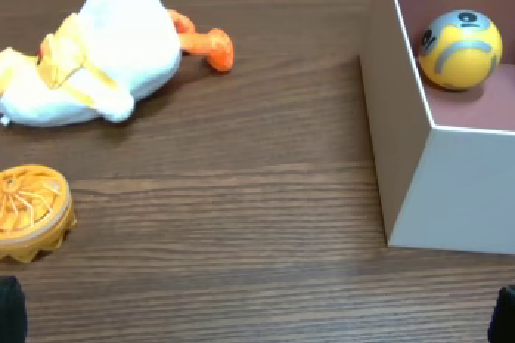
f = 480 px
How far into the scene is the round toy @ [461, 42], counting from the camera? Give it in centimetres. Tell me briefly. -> Measured from the camera, the round toy @ [461, 42] is 33.4 centimetres away.
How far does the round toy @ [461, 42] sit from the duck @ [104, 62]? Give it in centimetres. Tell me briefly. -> A string stretched from the duck @ [104, 62] to the round toy @ [461, 42] would measure 24.2 centimetres.
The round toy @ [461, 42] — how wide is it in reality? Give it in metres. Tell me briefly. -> The real-world width of the round toy @ [461, 42] is close to 0.057 metres.
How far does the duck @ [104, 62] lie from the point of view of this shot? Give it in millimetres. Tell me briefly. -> The z-distance from the camera to the duck @ [104, 62] is 302 millimetres.
